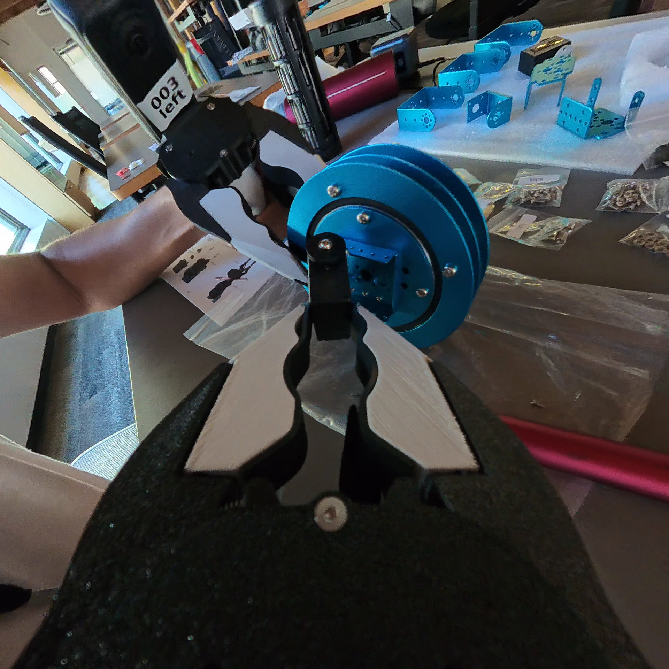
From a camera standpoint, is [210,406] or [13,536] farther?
[13,536]

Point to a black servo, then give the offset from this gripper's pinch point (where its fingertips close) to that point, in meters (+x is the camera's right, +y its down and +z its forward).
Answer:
[329,289], offset (-0.002, -0.006, -0.022)

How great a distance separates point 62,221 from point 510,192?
17.072 ft

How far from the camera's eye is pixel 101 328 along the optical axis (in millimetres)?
2053

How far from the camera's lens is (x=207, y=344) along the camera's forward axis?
11.31 inches

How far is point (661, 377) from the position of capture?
0.468 feet

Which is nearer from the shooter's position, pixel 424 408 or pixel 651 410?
pixel 424 408

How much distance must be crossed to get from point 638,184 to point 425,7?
167.8 centimetres

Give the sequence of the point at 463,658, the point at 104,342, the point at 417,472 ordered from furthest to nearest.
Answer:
the point at 104,342 > the point at 417,472 > the point at 463,658

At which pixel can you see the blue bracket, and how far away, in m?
[373, 275], 0.153 m

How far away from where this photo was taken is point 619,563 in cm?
11.4

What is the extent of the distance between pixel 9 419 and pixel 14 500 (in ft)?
6.712

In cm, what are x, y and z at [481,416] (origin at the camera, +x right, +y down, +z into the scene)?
(3.9, 2.2, 7.5)

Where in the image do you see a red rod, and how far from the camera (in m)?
(586, 460), 0.126 m

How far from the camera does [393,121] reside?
17.24 inches

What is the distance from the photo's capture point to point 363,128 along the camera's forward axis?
464 mm

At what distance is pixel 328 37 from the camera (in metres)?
1.692

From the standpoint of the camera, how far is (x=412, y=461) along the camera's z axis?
0.211 feet

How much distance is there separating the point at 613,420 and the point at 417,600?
0.526ft

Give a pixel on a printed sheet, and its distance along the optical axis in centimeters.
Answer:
(221,278), 35.4 centimeters

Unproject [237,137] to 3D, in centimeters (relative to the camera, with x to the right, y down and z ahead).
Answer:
(-6.9, -14.0, 19.9)

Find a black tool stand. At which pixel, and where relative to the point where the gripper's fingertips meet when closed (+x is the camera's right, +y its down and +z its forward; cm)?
(300,72), offset (-4.3, -32.4, 21.1)

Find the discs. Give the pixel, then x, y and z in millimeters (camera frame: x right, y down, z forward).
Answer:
(398,202), at (29, -60, 127)
